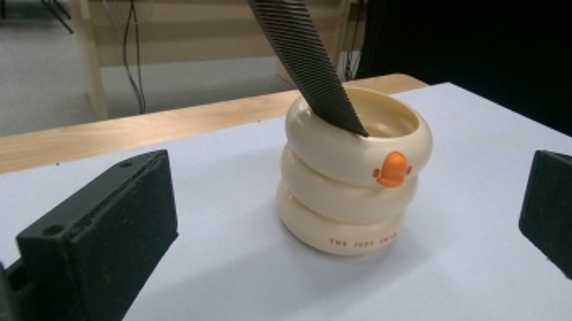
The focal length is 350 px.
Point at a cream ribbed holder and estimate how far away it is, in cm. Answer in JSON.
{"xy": [346, 189], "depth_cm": 22.5}
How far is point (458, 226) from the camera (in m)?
0.310
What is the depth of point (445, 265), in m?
0.271
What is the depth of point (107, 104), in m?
1.686
